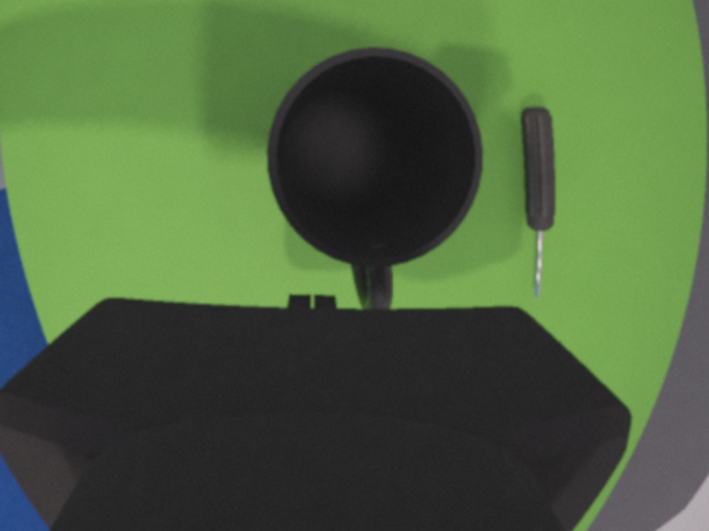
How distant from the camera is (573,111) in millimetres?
214

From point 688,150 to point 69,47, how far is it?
19.21 inches

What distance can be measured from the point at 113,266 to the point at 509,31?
0.288 metres

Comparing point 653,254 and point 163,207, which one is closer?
point 163,207

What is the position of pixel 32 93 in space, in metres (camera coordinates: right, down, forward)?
(-0.198, -0.104, 0.156)

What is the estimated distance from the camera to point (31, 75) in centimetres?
15.2

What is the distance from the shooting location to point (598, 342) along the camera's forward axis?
283 mm

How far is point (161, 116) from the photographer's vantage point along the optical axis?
179 mm

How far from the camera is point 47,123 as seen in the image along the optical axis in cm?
16.5

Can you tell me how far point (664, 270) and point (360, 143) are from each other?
30.9 cm

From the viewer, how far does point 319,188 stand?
0.202 meters

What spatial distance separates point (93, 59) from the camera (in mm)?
159

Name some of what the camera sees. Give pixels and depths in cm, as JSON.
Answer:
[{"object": "screwdriver", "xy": [539, 175], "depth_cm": 20.6}, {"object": "mug", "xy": [374, 163], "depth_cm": 20.2}]

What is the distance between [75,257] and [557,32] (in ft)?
1.149

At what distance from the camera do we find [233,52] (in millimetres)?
174

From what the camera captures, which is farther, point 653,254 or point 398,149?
point 653,254

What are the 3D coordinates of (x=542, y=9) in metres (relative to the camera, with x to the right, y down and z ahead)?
(0.130, -0.163, 0.189)
